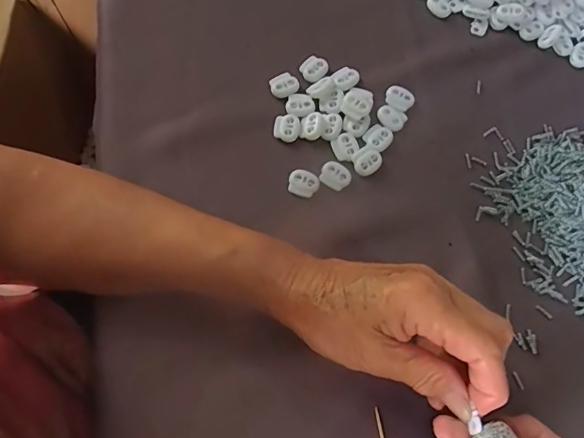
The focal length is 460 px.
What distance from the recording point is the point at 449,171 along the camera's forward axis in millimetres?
341

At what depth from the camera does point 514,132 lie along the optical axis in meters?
0.35

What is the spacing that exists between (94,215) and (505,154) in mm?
293

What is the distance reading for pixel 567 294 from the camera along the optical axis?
31.3cm

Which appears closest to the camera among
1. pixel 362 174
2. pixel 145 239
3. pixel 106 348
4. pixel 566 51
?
pixel 145 239

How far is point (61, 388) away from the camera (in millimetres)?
331

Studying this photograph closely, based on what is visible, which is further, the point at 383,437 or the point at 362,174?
the point at 362,174

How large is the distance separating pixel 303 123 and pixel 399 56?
0.349 feet

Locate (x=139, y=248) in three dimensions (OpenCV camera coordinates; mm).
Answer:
(-87, 17, 261)

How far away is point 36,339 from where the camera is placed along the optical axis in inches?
12.96

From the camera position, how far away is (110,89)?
0.37 meters

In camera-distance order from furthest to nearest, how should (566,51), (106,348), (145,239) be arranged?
1. (566,51)
2. (106,348)
3. (145,239)

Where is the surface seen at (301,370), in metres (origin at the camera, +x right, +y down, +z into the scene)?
(0.006, 0.096, 0.288)

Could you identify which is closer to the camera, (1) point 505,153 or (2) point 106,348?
(2) point 106,348

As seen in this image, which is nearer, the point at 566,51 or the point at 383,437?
the point at 383,437

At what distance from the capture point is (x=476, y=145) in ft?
1.14

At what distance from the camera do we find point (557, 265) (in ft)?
1.05

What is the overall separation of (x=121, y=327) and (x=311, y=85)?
0.23m

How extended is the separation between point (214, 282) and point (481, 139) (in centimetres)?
23.1

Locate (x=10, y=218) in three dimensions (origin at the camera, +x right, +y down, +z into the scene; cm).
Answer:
(-15.7, 0.0, 25.5)

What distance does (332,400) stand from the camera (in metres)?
0.29

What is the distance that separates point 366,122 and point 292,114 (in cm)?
5.6

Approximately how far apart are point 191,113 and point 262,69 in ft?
0.21
